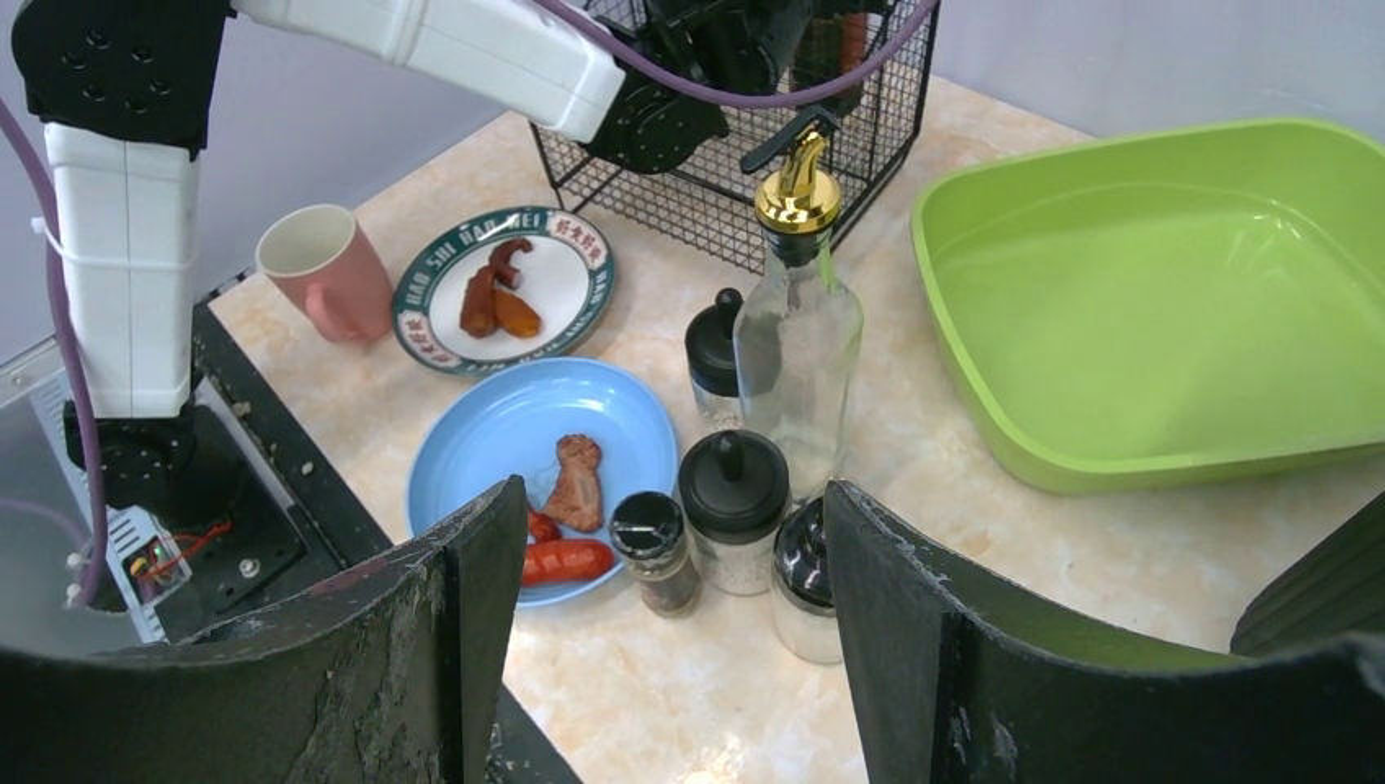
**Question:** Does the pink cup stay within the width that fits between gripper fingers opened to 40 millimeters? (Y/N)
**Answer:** N

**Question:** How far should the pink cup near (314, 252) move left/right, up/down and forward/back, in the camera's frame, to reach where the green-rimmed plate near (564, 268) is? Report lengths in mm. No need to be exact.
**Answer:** 202 millimeters right, then 5 millimeters down, then 53 millimeters forward

